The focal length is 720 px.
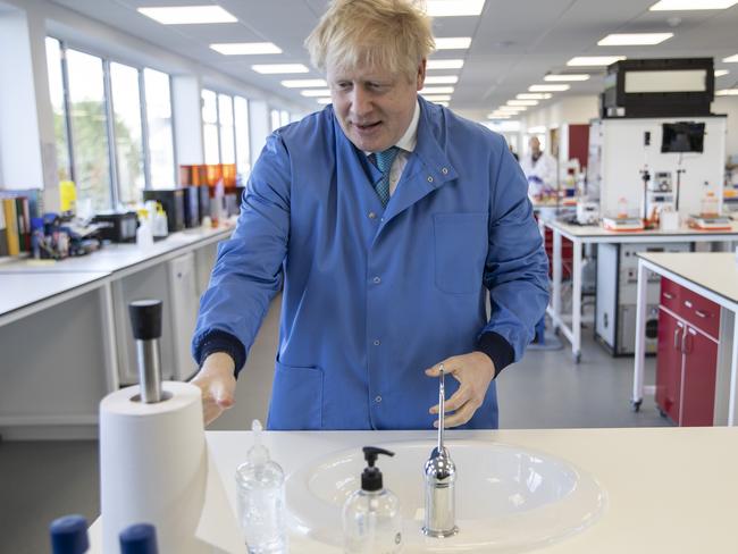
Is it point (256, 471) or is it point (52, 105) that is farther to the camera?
point (52, 105)

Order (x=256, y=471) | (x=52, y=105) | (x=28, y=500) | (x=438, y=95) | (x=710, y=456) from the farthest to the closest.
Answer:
(x=438, y=95)
(x=52, y=105)
(x=28, y=500)
(x=710, y=456)
(x=256, y=471)

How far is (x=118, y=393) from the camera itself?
30.2 inches

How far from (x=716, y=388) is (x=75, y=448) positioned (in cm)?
302

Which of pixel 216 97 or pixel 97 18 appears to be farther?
pixel 216 97

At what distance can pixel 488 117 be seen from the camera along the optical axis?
20703 millimetres

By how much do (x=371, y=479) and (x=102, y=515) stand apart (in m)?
0.30

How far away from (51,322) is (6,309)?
120 cm

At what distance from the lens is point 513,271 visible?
1.52 m

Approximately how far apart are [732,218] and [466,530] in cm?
552

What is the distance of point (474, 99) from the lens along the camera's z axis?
48.4ft

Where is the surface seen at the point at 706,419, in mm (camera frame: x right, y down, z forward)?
(1503, 634, 3193)

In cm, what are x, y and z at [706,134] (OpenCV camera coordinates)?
(245, -103, 521)

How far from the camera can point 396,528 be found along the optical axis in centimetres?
91

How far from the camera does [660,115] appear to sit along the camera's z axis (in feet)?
17.1

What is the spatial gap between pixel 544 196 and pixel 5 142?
6.04 m

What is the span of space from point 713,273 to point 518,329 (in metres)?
2.18

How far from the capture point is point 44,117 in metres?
4.91

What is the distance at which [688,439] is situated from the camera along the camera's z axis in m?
1.34

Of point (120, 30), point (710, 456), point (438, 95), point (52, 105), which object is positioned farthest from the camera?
point (438, 95)

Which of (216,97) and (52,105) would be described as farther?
(216,97)

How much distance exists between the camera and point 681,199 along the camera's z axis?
17.4ft

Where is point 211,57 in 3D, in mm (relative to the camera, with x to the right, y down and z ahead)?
(-1761, -2461, 8039)
